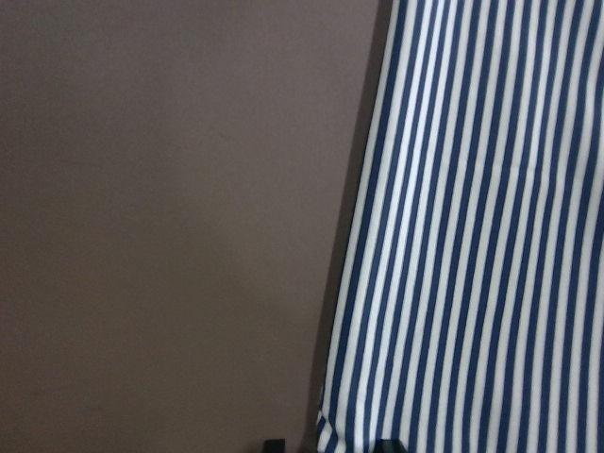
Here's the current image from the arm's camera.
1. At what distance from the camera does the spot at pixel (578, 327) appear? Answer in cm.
16.0 cm.
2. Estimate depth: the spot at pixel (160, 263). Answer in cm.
The depth is 15.7 cm.
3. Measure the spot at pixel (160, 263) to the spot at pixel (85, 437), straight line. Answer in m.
Roughly 0.067 m in a straight line.
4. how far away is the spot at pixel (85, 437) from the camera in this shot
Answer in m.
Roughly 0.155 m from the viewpoint.
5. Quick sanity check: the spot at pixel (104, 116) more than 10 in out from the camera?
nope
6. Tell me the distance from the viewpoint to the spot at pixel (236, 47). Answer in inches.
The camera is 6.3 in from the spot at pixel (236, 47).
